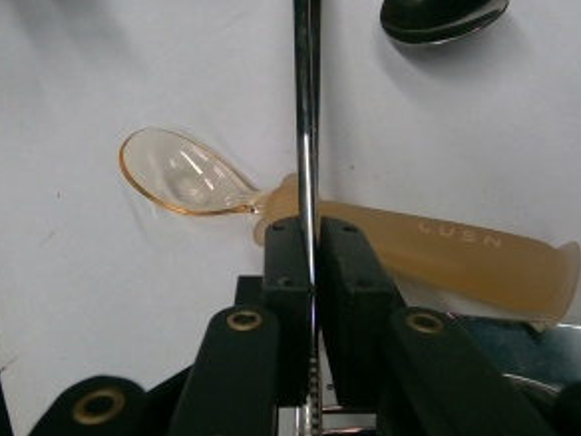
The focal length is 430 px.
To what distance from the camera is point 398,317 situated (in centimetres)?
6.9

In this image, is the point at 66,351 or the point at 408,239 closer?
the point at 408,239

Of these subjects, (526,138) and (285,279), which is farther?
(526,138)

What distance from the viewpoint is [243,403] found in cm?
5.1

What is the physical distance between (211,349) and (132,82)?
140 mm

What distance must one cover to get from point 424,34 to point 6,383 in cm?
17.1

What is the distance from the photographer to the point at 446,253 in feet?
0.350

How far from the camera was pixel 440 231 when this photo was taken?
111mm

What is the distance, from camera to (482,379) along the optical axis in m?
0.057

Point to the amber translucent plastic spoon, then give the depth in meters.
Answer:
(402, 241), 0.111 meters

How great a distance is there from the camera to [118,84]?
0.169 meters

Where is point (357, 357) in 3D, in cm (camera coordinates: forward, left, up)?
(7.4, -1.1, -2.4)

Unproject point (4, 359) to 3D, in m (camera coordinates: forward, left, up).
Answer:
(0.134, 0.092, -0.046)

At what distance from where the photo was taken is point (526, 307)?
0.107 m

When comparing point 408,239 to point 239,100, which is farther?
point 239,100

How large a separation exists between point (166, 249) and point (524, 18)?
0.462 ft

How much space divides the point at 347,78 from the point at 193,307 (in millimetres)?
92

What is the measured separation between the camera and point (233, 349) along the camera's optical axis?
2.40 inches
